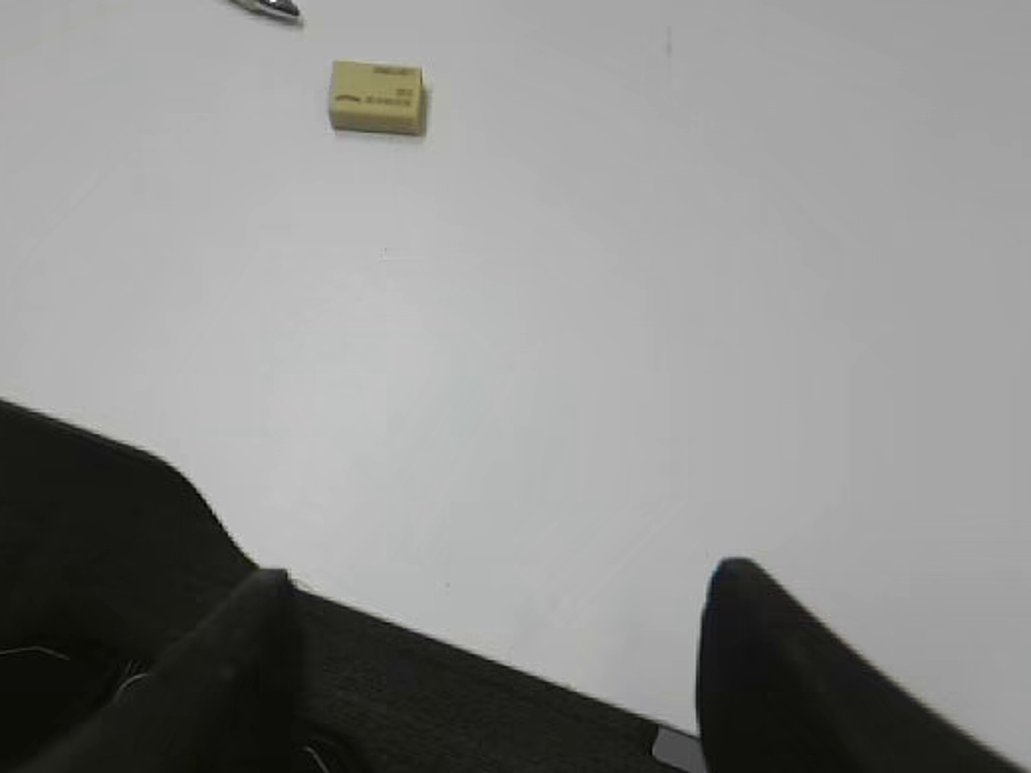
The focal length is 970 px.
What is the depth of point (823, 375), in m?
0.326
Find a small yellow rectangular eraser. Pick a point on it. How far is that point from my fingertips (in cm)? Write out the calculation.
Where the fingertips would meet: at (507, 637), depth ≈ 12.1 cm
Small yellow rectangular eraser: at (375, 98), depth ≈ 34.1 cm
Forward = object depth − fingertip depth = 34.1 − 12.1 = 22.0 cm
Right of the fingertips ≈ -4.8 cm
Down from the fingertips ≈ -14.3 cm
Total distance = √(forward² + right² + down²) = √(22.0² + (-4.8)² + (-14.3)²) = 26.7 cm
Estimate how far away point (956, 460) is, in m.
0.319
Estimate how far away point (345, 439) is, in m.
0.316
